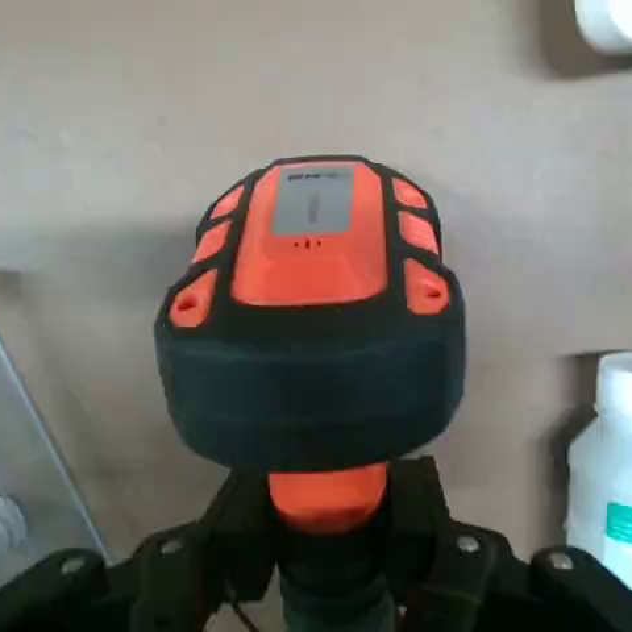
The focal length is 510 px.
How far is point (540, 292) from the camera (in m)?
0.201
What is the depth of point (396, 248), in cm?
9.6
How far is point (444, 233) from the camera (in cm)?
19.7
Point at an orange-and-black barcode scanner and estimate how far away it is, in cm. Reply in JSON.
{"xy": [310, 328], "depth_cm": 7.8}
